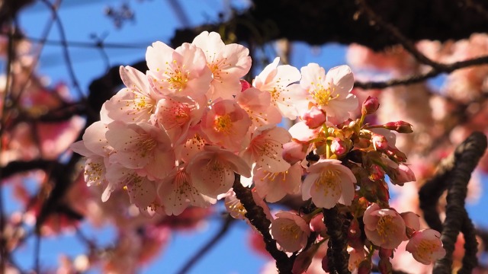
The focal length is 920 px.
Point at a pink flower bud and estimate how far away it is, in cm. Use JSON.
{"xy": [383, 227], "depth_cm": 38.6}
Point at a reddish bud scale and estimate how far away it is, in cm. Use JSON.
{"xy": [399, 126], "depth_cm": 41.0}
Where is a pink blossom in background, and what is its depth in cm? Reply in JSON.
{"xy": [223, 64], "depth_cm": 41.2}
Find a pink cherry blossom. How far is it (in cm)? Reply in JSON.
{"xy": [141, 148], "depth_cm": 38.6}
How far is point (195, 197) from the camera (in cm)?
41.0
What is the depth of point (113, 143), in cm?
39.0
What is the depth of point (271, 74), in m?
0.420
